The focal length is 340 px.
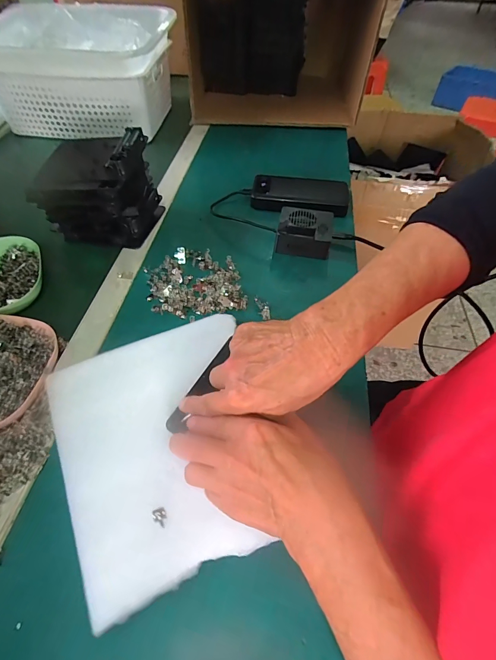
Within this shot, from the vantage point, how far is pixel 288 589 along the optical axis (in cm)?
25.4

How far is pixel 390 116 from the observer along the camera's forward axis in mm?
1130

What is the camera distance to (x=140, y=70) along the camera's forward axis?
23.83 inches

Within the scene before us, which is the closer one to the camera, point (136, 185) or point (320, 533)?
point (320, 533)

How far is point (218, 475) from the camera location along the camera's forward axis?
0.248 m

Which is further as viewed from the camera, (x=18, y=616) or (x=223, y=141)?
(x=223, y=141)

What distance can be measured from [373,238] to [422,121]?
1.667ft

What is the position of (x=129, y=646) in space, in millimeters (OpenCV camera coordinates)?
(-84, 224, 230)

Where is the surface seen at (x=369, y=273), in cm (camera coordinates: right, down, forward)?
(9.3, -4.4, 27.3)

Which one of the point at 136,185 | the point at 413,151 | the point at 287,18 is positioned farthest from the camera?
the point at 413,151

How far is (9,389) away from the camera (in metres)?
0.322

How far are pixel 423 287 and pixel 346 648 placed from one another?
238 millimetres

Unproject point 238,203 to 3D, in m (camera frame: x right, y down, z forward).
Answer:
(-0.019, -0.209, 0.564)

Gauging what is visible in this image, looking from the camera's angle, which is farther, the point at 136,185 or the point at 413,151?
the point at 413,151

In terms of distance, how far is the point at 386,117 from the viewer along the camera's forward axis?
1.133m

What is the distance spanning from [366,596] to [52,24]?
102.1 cm

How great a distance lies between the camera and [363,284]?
10.61 inches

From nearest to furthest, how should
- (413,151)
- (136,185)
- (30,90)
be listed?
(136,185), (30,90), (413,151)

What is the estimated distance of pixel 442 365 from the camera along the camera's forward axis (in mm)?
1283

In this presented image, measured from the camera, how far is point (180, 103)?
877 mm

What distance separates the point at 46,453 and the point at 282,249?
1.264 feet

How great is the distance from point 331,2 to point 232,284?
79.8cm

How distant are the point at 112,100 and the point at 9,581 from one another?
750 millimetres
